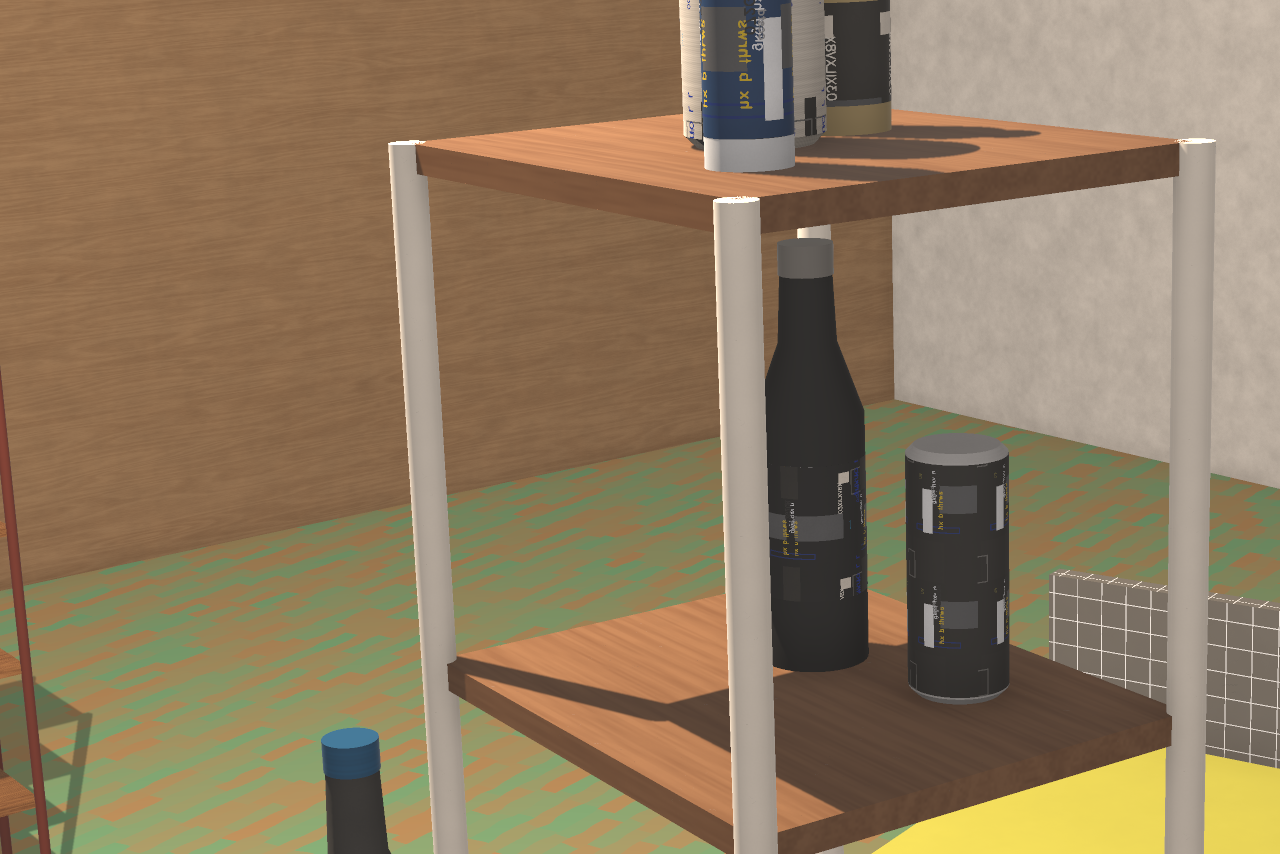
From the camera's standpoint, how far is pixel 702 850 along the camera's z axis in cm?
336.5

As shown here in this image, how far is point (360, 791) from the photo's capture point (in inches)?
48.09

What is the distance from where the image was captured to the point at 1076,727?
1.187 meters

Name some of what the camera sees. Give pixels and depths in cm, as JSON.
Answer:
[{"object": "can", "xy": [957, 567], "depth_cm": 120.4}]

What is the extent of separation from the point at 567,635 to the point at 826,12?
0.392m

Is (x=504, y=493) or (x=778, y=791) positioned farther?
(x=504, y=493)

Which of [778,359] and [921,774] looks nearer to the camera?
[921,774]

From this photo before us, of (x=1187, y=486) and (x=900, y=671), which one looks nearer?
(x=1187, y=486)

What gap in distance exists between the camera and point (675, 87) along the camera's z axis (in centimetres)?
552.3

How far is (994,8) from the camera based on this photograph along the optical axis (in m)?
5.568

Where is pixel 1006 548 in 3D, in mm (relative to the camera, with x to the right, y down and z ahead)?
(189, 63, 1217)

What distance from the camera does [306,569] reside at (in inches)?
189.31

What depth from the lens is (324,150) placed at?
197.29 inches

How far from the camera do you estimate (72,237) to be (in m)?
4.713

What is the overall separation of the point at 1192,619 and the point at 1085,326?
4.400 meters

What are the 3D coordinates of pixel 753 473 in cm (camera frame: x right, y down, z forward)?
(4.9, 2.0, 101.9)

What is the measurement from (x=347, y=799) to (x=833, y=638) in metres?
0.274

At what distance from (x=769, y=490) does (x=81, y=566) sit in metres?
3.781
